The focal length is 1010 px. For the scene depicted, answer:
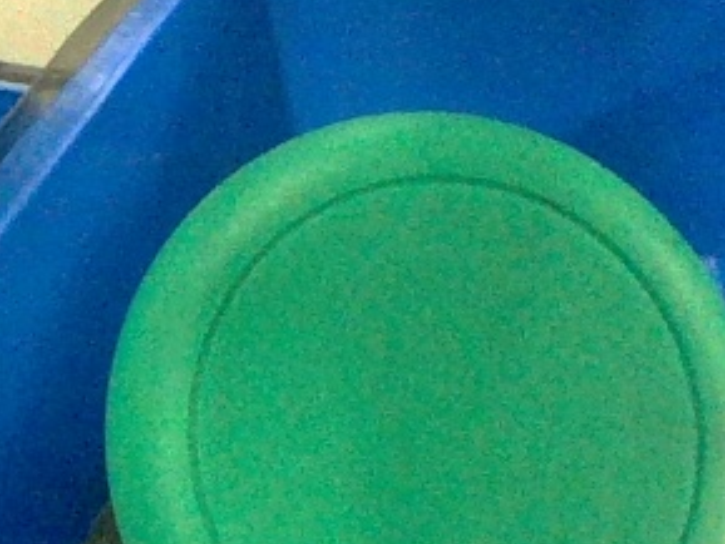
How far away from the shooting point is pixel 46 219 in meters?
0.312

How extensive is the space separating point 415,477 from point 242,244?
1.9 centimetres

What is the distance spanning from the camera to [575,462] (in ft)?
0.219

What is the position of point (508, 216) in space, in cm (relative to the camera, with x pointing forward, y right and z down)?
(6.7, 0.9, -0.4)

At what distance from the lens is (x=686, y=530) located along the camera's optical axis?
6.6 cm

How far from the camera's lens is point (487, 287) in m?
0.067

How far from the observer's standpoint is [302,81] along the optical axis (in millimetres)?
612

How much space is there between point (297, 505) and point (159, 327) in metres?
0.014

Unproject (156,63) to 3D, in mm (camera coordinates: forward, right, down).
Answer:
(409, -86, -87)

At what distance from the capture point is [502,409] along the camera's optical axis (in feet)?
0.220

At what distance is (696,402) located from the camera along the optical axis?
2.64 inches

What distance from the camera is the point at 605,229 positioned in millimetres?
67

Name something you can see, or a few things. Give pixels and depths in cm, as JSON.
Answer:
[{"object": "green button", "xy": [432, 442], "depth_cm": 6.7}]
